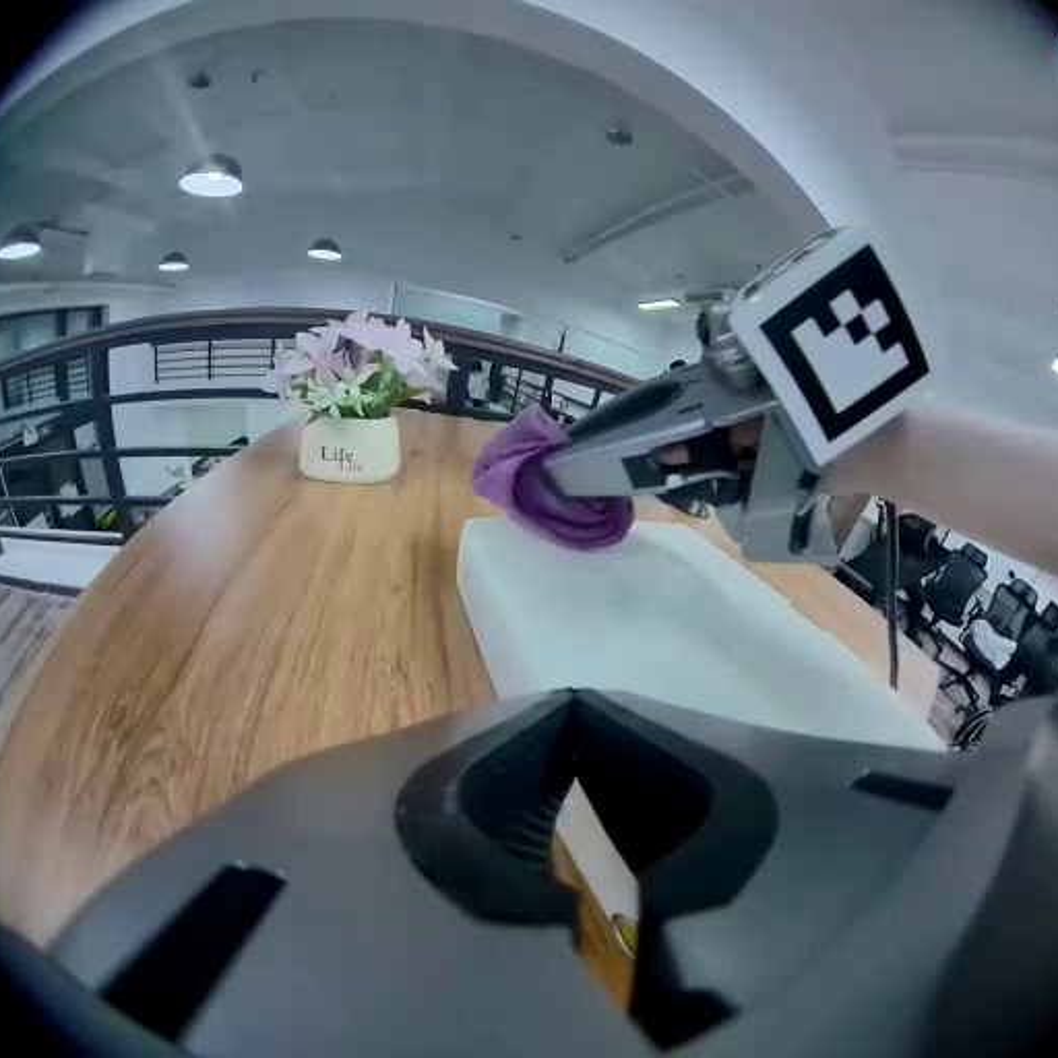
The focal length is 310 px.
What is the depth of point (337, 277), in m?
3.358
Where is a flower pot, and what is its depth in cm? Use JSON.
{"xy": [339, 449], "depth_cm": 30.8}
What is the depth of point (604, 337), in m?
5.264
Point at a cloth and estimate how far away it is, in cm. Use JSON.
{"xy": [505, 476], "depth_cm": 18.2}
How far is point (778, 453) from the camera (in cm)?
11.1
